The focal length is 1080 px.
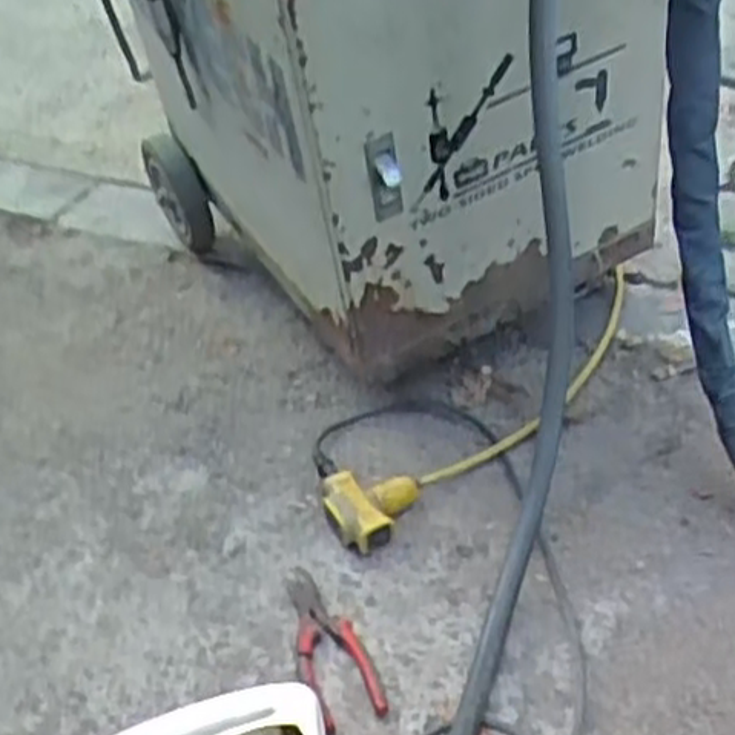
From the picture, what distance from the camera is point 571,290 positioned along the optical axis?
1.15 m

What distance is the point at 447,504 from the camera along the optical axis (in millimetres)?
1063

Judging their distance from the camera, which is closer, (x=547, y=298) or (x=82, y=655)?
(x=82, y=655)

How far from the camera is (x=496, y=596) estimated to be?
3.105ft

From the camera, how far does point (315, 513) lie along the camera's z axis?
108.3cm

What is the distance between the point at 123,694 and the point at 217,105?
58.9cm

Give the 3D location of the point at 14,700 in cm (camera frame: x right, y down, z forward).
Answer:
(-31.3, 29.7, 96.9)

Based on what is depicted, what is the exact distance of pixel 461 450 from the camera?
1.11 meters

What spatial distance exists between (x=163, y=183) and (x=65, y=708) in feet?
2.21

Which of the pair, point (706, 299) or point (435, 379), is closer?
point (706, 299)

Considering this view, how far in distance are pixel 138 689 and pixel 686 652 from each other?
0.48m

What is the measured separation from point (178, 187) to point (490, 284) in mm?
468

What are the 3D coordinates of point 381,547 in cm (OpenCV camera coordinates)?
(1.3, 17.3, 102.9)

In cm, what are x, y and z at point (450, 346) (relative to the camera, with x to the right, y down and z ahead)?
(8.8, -2.2, 114.1)

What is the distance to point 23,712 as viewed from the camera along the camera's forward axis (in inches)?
37.63

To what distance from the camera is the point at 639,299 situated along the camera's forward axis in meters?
1.26

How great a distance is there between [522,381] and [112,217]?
637mm

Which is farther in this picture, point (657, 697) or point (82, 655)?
point (82, 655)

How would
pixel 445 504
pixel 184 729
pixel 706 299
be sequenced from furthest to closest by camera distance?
pixel 445 504
pixel 706 299
pixel 184 729

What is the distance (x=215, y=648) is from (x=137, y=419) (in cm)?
34.3

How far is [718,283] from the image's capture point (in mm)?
956

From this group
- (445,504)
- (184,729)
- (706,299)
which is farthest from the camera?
(445,504)

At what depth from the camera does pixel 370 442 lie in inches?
44.85
